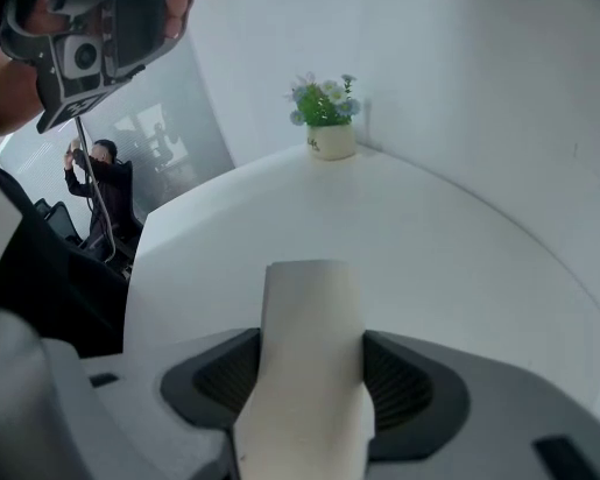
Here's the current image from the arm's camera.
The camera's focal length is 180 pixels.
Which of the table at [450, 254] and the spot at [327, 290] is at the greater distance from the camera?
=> the table at [450, 254]
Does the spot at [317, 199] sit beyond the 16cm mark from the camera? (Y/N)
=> Y
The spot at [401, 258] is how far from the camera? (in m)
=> 0.185m
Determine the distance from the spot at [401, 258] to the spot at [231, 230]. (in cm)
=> 26.2cm
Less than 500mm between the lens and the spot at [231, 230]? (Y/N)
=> Y
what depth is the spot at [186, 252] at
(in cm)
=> 28.4cm
